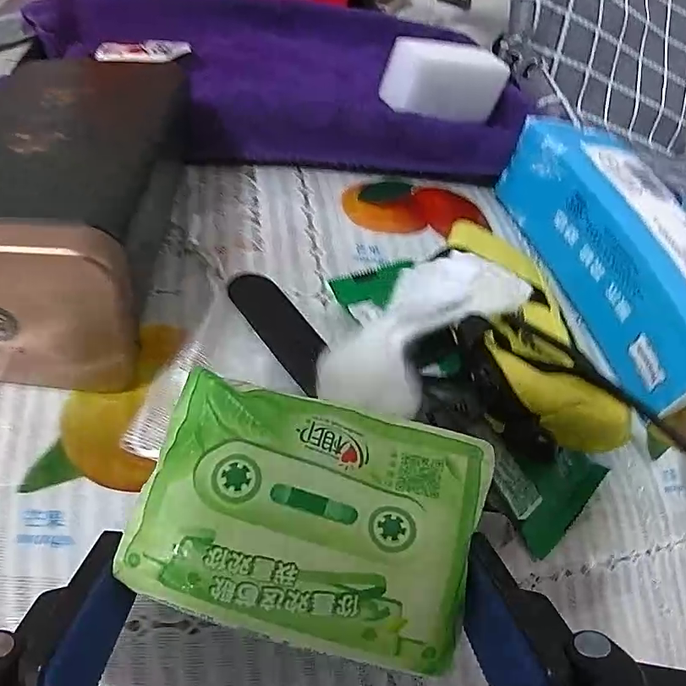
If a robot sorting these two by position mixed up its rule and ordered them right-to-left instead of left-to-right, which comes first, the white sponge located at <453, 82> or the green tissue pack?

the white sponge

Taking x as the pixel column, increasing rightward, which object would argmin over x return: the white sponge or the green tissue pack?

the green tissue pack

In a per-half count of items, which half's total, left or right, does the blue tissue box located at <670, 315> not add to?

left

